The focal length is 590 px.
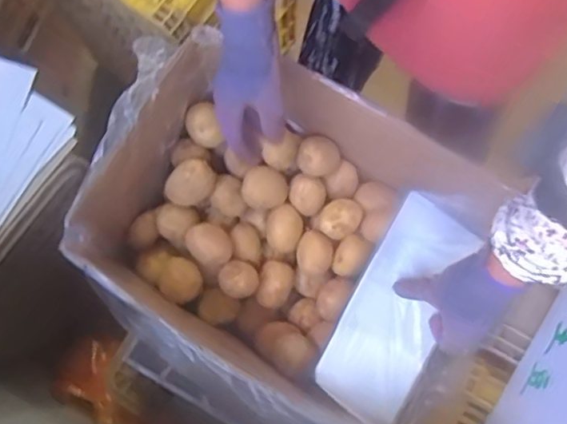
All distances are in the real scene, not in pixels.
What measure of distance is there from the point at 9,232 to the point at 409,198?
516 millimetres

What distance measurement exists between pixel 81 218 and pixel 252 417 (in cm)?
39.6

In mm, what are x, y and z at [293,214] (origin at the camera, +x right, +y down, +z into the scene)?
(13, 3, 724)

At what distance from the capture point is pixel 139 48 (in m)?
0.63

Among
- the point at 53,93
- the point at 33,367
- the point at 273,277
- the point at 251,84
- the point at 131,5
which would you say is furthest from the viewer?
the point at 53,93

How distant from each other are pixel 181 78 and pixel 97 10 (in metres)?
0.43

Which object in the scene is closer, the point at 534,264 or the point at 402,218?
the point at 534,264

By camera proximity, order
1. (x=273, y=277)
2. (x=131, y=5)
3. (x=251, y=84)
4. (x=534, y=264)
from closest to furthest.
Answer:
(x=534, y=264) → (x=251, y=84) → (x=273, y=277) → (x=131, y=5)

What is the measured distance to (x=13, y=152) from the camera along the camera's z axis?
78.1 centimetres

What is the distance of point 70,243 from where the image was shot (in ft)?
1.95

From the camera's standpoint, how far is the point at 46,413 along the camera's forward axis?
0.93 meters

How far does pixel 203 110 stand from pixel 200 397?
0.41 metres

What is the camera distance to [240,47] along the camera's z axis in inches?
21.04

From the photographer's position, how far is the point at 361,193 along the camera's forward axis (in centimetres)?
72.8

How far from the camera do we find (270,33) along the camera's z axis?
532mm

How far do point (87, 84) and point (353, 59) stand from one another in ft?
2.31

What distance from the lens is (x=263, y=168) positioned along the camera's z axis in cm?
69.9

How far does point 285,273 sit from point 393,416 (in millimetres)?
202

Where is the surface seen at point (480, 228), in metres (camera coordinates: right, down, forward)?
(0.229, 0.019, 0.687)

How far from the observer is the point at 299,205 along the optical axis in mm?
715

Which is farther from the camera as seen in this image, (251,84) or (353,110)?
(353,110)

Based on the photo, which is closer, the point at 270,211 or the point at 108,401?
the point at 270,211

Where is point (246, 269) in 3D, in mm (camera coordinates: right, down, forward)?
(-44, 68, 697)
